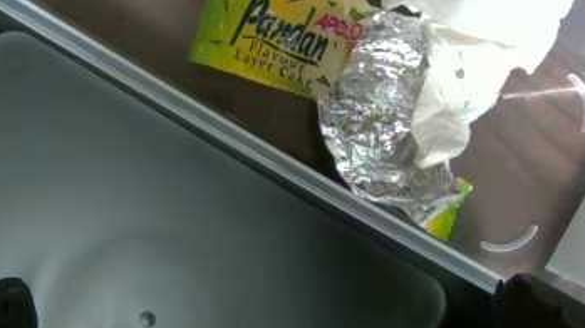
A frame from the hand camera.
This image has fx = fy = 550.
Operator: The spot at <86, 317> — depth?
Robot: Approximately 9.6 inches.
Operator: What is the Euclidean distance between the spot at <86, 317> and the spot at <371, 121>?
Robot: Looks like 6.0 inches.
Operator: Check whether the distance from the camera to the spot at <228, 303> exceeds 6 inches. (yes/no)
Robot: yes
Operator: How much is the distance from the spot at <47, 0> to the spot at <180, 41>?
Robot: Straight line: 2.4 inches.
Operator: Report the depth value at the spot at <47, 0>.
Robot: Roughly 9.0 inches.
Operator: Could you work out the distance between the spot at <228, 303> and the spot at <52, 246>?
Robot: About 3.2 inches, straight-line.
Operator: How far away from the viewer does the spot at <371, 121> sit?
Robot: Looks like 9.2 inches.
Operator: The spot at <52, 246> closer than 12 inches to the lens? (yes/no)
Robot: yes
